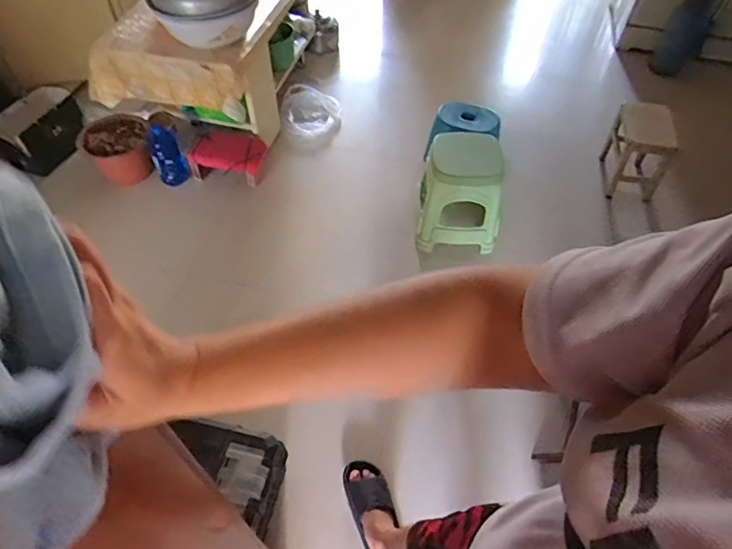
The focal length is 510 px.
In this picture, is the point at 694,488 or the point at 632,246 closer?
the point at 694,488

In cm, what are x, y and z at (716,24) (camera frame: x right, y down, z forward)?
(156.4, -111.2, 228.3)

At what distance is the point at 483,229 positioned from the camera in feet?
5.755

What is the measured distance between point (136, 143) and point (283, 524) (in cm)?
146.4

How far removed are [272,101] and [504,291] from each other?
1.904 metres

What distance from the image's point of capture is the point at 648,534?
22.5 cm

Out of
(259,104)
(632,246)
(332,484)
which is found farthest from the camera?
(259,104)

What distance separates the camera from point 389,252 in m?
2.424

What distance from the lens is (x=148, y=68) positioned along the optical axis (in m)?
1.743

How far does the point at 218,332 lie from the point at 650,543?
2.057 m

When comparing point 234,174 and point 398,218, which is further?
point 398,218

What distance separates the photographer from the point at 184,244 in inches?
81.45

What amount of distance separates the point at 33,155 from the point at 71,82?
458mm

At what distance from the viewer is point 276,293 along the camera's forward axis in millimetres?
2259

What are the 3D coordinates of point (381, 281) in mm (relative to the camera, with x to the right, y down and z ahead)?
(74, 31, 2404)

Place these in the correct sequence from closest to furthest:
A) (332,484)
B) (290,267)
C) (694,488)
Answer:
(694,488), (332,484), (290,267)

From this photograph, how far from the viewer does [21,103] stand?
78.89 inches

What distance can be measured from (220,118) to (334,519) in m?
1.524

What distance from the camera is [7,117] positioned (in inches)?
74.47

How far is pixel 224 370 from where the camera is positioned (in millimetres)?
358

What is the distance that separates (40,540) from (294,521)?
1.109m

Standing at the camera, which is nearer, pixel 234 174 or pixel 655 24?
pixel 234 174

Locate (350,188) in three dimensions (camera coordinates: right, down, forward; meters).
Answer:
(-0.071, -0.387, 2.312)
